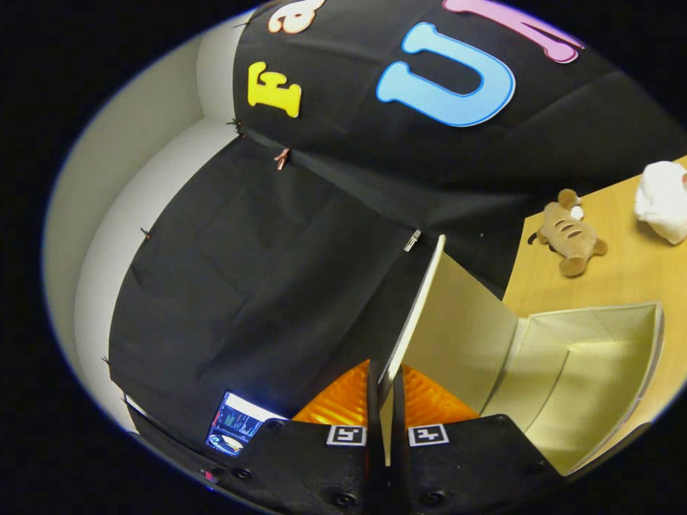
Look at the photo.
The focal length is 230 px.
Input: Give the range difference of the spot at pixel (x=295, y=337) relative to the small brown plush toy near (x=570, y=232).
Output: Roughly 50.3 cm.
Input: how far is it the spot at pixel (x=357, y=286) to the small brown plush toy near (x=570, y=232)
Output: Roughly 72.9 cm.
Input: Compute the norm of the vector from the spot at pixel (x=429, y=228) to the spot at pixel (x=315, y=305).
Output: Roughly 57.4 cm.
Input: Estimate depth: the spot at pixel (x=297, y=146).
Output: Roughly 96.5 cm.
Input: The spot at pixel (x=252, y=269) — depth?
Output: Roughly 89.0 cm.
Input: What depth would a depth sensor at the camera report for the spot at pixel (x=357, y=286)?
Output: Roughly 88.3 cm.
